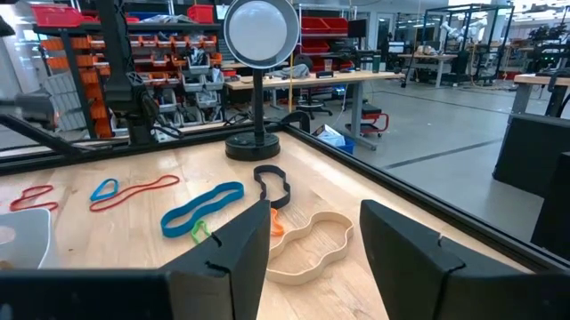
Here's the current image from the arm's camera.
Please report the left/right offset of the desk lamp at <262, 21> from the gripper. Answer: 5.0 centimetres to the left
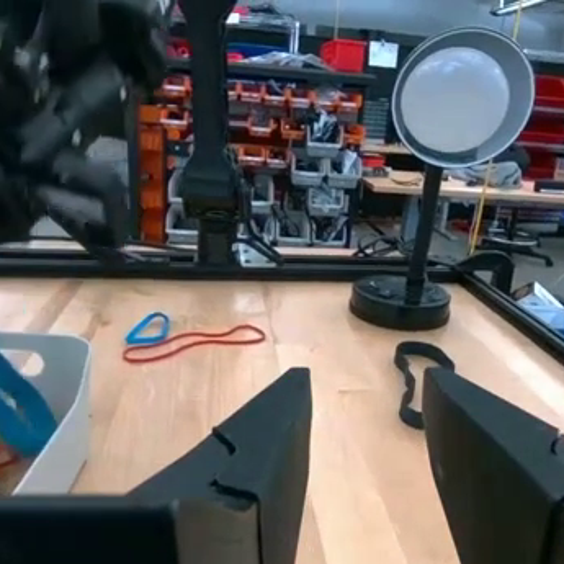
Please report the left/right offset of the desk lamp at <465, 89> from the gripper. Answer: 12.3 centimetres to the right
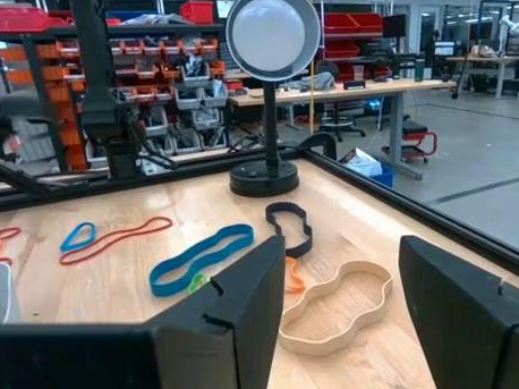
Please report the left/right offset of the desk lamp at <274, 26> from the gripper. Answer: 5.1 centimetres to the left
